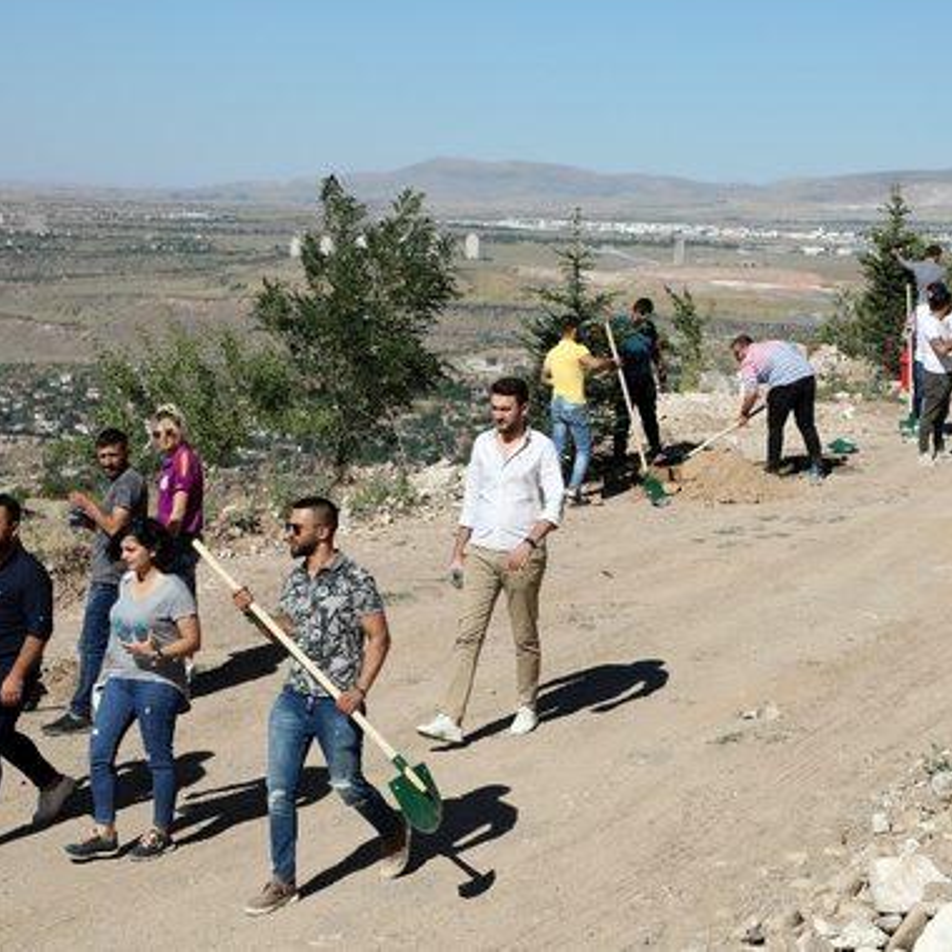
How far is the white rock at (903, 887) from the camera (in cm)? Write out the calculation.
Opposite edges: (867, 878), (948, 879)
Physical span ~ 32.0 cm
Span in the image = sqrt((948 - 867)**2 + (879 - 878)**2) = 81 px
Focal length ~ 1480 px
Depth = focal length * physical span / span in the image = 1480 * 32.0 / 81 = 584.7 cm
